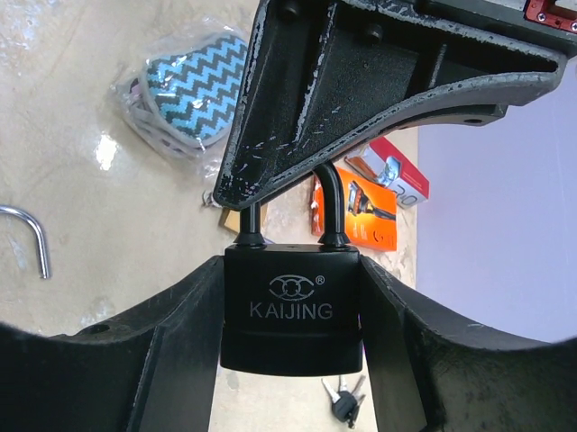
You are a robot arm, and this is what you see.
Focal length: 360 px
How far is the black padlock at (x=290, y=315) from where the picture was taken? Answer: 13.1 centimetres
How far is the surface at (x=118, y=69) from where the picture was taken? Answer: 33.8 centimetres
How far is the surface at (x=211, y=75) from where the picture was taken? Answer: 34.0 centimetres
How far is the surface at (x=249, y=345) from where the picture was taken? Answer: 13.0 centimetres
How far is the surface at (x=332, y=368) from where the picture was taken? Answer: 12.9 centimetres
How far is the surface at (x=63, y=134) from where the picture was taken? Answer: 29.9 centimetres
